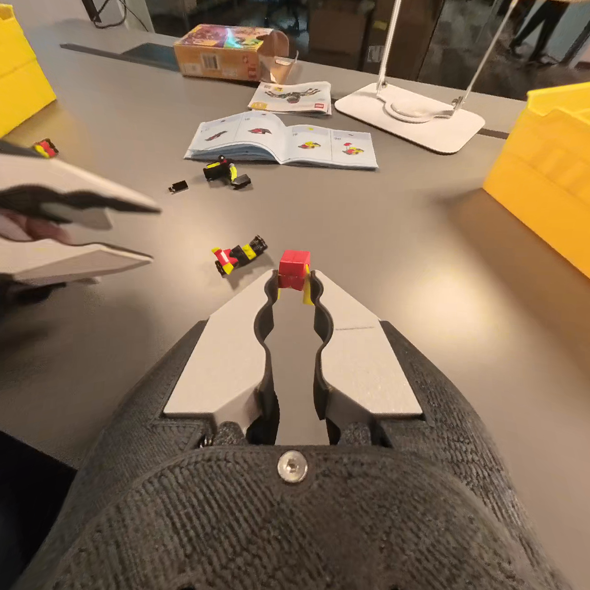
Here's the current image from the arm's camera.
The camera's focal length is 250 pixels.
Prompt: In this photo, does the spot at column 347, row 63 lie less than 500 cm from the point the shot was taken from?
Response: Yes.

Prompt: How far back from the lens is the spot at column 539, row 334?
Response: 22.1 cm.

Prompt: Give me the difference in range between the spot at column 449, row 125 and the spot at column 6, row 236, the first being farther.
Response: 25.9 cm.

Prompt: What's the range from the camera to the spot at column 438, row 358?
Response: 20.6 cm.

